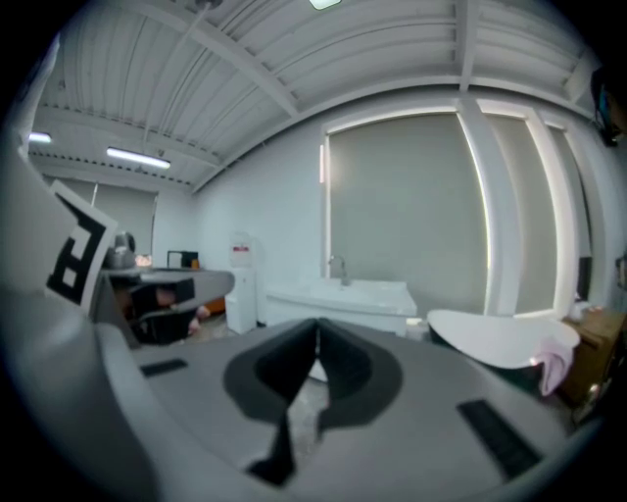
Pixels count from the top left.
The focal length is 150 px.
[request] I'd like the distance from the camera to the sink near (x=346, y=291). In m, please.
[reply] about 1.12 metres
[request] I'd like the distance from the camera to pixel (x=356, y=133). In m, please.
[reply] about 1.38 metres
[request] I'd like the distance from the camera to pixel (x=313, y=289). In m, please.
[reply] about 1.24 metres
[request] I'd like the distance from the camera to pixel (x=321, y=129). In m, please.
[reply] about 1.43 metres
